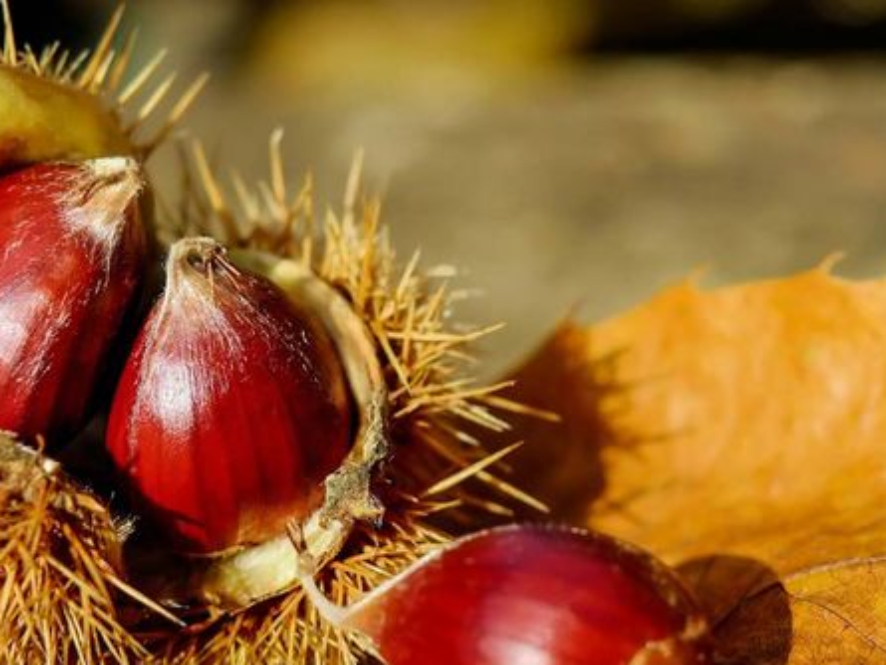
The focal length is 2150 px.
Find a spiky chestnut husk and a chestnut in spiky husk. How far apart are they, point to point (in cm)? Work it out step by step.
Spiky chestnut husk: pixel (401, 488), depth ~ 20.6 cm
Chestnut in spiky husk: pixel (245, 425), depth ~ 19.0 cm
Difference in the image plane ~ 1.5 cm
Depth difference = 20.6 - 19.0 = 1.6 cm
Total distance = sqrt(difference in the image plane**2 + depth difference**2) = sqrt(1.5**2 + 1.6**2) = 2.2 cm
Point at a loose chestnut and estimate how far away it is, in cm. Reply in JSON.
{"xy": [542, 658], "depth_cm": 17.2}
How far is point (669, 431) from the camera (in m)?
0.229
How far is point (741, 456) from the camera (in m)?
0.223
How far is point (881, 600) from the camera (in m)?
0.191
